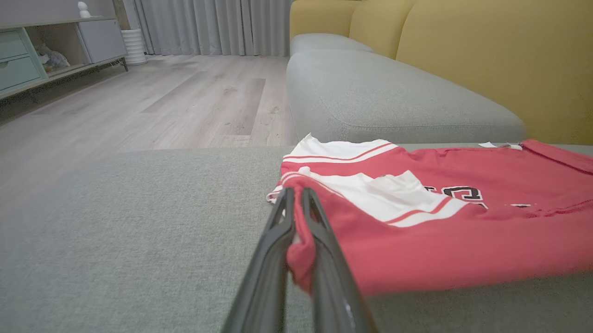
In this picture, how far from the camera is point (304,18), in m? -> I'd say 2.34 metres.
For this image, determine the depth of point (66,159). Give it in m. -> The camera is 0.95 metres from point (66,159).
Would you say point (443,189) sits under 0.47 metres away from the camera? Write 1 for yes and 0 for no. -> 1
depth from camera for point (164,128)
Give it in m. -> Depth: 1.22 metres.
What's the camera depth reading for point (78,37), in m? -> About 1.70 metres.
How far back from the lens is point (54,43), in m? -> Looks like 1.70 metres.
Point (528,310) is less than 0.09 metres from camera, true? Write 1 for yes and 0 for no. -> 0
